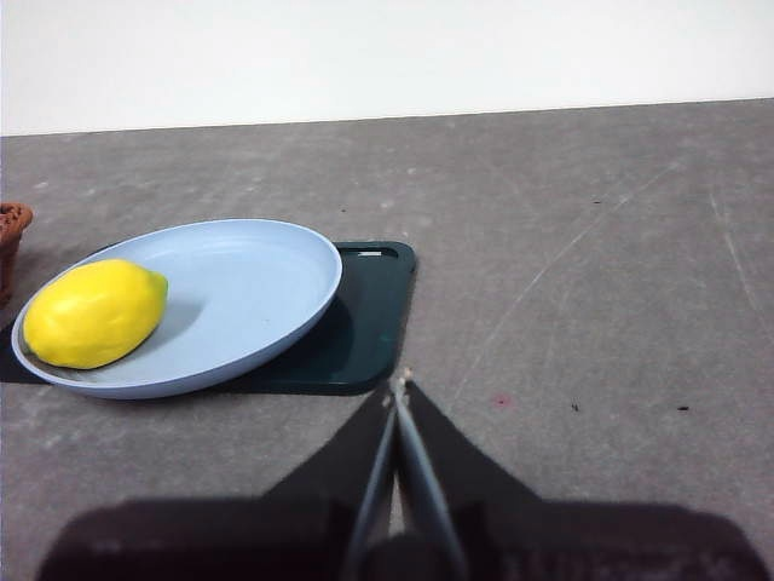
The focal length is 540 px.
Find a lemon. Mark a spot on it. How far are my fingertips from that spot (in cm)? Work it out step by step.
Where the fingertips would meet: at (401, 419), depth ≈ 12.3 cm
Lemon: at (100, 309), depth ≈ 30.3 cm
Ahead = object depth - fingertip depth = 30.3 - 12.3 = 18.0 cm
Right of the fingertips ≈ -16.5 cm
Down from the fingertips ≈ -1.8 cm
Total distance = √(ahead² + right² + down²) = √(18.0² + (-16.5)² + (-1.8)²) = 24.5 cm
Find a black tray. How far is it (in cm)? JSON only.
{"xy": [342, 357], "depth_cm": 32.2}
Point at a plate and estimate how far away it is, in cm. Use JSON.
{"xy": [254, 283], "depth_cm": 39.1}
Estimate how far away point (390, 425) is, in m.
0.107
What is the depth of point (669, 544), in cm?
5.3
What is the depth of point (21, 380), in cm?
33.1
